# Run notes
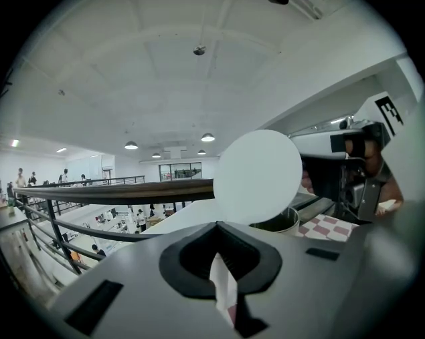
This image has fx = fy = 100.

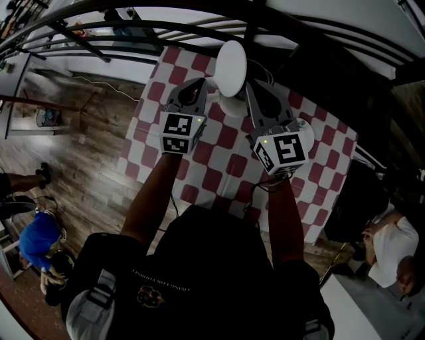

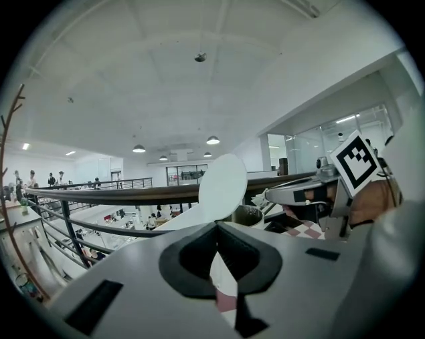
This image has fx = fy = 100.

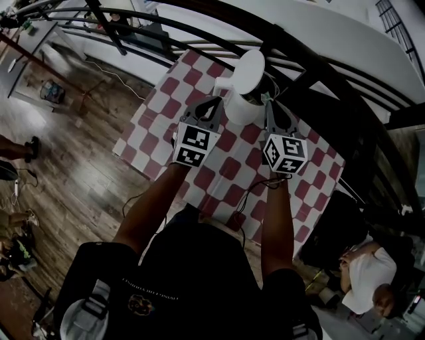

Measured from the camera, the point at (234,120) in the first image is 3.74 m away.
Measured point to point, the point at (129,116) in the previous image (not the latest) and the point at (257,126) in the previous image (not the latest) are 4.54 m apart.
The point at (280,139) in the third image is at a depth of 3.63 m.
